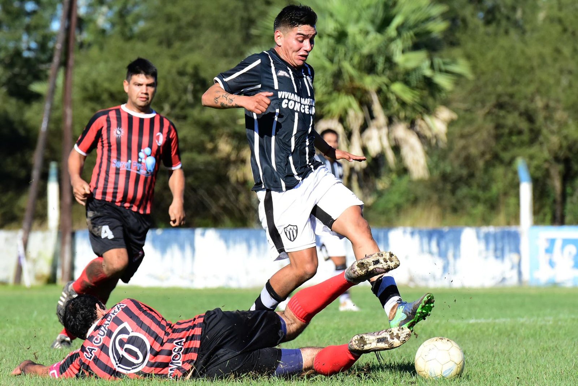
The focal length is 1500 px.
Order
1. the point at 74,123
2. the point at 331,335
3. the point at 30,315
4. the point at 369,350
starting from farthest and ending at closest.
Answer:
the point at 74,123
the point at 30,315
the point at 331,335
the point at 369,350

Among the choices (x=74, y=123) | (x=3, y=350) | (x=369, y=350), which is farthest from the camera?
(x=74, y=123)

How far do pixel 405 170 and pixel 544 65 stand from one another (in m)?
7.28

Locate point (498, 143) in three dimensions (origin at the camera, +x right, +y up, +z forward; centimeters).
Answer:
(923, 218, 6600)

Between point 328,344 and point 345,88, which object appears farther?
point 345,88

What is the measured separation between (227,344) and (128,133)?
4.58 metres

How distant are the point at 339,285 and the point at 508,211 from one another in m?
56.1

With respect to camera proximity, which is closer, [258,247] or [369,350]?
[369,350]

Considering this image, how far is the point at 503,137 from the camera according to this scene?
65.7 meters

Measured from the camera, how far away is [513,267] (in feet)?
120

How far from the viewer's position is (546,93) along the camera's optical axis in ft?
202

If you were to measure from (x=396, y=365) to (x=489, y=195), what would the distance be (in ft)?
209

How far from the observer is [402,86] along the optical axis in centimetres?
4072

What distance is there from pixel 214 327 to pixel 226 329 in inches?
2.9

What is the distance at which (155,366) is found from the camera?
8648mm

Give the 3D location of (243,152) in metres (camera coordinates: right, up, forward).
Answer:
(-1.57, 1.40, 51.25)

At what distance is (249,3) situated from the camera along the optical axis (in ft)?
247

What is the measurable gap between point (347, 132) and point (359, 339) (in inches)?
1323

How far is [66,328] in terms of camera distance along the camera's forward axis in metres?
9.06

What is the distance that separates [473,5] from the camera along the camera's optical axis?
79000mm

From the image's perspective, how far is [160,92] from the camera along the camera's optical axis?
57812 mm

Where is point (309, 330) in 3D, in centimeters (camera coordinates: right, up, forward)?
(20, -139, 1506)

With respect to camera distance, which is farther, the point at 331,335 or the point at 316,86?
the point at 316,86
